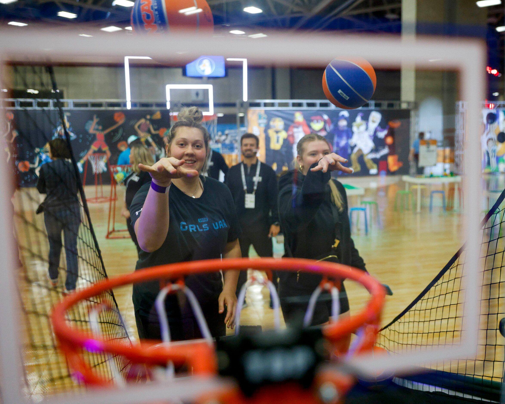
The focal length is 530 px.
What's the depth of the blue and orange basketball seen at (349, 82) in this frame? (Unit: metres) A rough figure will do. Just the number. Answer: 1.8
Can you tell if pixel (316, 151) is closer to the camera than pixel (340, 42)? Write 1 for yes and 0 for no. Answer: 0
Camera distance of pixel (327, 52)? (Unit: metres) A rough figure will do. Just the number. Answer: 1.5
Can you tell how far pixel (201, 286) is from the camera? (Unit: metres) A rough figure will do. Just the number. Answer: 1.7
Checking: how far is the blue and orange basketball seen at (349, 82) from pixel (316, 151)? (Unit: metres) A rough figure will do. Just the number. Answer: 0.3
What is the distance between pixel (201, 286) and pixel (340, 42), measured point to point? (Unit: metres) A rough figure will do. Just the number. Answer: 0.9
